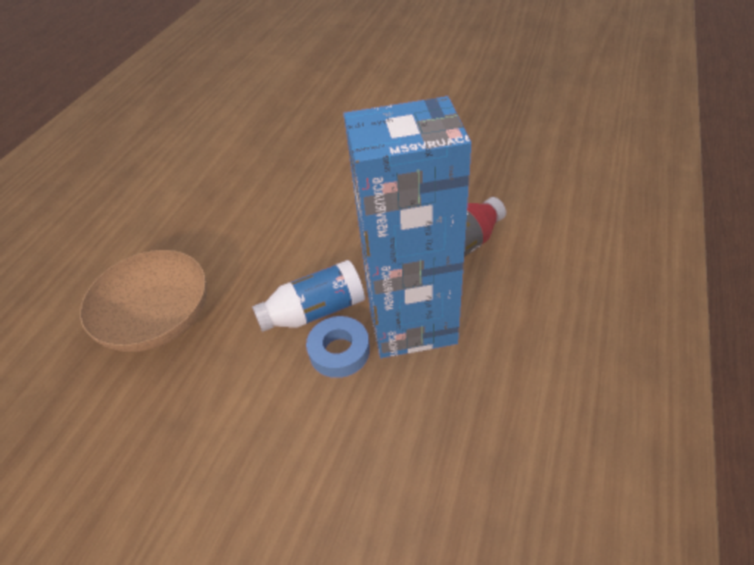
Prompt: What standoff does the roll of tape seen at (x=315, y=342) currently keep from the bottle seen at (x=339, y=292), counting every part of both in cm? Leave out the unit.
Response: 0.7

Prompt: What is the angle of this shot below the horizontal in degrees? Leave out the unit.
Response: 49

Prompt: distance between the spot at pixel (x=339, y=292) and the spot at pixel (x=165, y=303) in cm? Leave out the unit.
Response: 21.5

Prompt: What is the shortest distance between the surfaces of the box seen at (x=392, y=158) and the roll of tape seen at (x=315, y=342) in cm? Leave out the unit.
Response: 0.9

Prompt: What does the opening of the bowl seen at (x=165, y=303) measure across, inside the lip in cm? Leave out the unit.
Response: 13.5

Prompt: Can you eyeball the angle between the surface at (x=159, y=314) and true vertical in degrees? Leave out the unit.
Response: 90

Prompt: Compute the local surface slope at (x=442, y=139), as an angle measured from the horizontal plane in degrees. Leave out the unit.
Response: 2

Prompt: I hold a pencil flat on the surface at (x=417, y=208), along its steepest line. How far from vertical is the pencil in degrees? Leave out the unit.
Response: 0

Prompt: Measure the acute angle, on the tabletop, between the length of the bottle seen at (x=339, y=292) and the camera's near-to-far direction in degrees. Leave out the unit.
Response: 70

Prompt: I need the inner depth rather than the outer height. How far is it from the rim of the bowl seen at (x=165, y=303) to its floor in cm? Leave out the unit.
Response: 3.6

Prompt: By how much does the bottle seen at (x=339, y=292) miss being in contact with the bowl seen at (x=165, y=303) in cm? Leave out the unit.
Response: 5.5

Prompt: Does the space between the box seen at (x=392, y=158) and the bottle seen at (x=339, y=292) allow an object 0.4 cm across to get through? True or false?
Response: true

